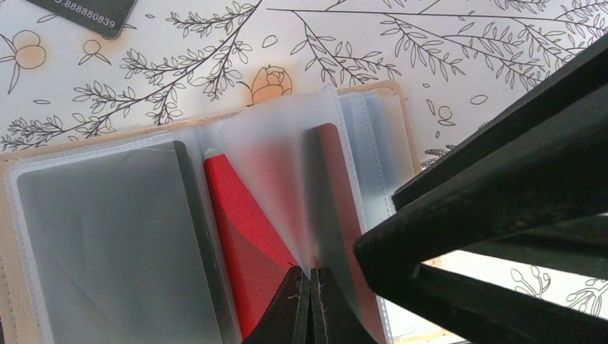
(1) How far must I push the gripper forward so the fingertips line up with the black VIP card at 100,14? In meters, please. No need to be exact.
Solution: approximately 0.06 meters
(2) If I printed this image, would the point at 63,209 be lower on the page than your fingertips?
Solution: no
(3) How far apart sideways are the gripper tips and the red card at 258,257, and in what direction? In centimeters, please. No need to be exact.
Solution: left: 2 centimeters
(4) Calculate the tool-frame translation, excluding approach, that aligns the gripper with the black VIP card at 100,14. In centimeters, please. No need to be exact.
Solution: left: 8 centimeters, up: 8 centimeters
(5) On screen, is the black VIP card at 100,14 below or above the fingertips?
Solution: above
